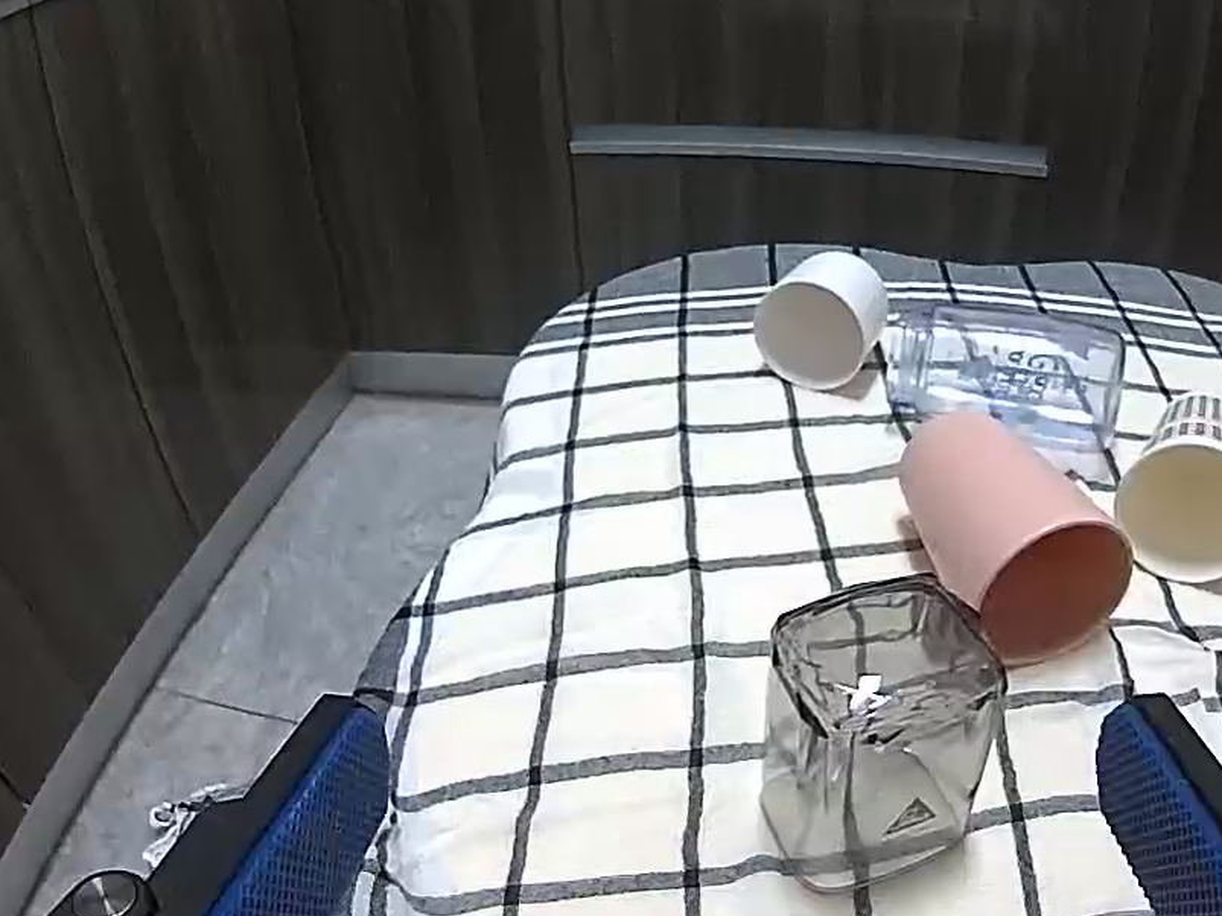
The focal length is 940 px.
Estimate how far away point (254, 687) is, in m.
0.943
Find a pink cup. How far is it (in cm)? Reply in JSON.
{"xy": [1020, 543], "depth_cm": 33.5}
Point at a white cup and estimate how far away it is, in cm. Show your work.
Position in the image: (816, 324)
Opposite edges: (787, 377), (856, 256)
Apparent size = √((856 − 787)² + (377 − 256)²) = 139 px
True size ≈ 8.2 cm
Depth = focal length × true size / apparent size = 940 × 8.2 / 139 = 55.5 cm
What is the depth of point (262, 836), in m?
0.078
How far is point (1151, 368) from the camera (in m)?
0.564
